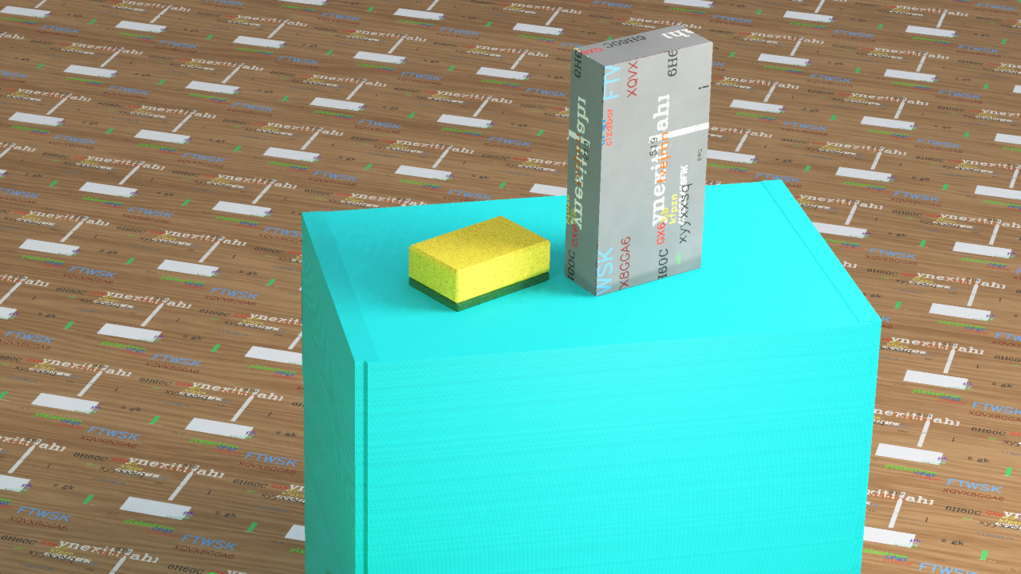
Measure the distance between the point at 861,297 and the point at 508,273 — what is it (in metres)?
0.251

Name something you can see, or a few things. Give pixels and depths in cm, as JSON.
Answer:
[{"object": "box", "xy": [636, 159], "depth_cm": 210.3}]

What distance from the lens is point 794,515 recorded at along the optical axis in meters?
2.160

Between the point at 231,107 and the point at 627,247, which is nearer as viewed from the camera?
the point at 627,247

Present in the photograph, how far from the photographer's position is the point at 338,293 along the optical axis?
2.128 metres

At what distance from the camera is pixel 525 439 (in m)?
2.085

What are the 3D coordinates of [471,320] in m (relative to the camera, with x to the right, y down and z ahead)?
(-0.027, 0.024, 2.095)

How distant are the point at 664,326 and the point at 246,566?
72.9 cm

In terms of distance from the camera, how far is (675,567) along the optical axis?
2158mm

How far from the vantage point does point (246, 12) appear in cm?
393.9

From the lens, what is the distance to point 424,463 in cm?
207.7

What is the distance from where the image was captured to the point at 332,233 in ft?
7.277

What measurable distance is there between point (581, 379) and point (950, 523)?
0.817 metres

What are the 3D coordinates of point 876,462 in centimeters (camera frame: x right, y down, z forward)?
(35.1, 16.9, 289.2)

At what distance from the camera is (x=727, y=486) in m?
2.137

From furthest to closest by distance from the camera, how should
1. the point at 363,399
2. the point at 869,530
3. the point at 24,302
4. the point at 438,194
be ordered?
the point at 438,194, the point at 24,302, the point at 869,530, the point at 363,399

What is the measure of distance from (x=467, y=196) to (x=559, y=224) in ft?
3.912

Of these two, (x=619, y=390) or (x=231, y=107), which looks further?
(x=231, y=107)
